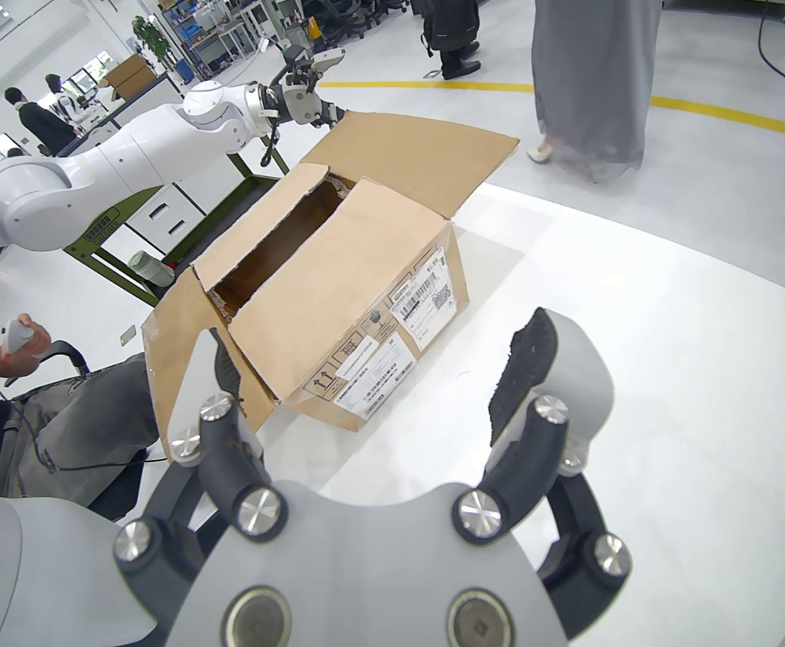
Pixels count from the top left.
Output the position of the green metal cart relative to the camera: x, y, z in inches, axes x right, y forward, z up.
(-27.4, 28.0, 8.3)

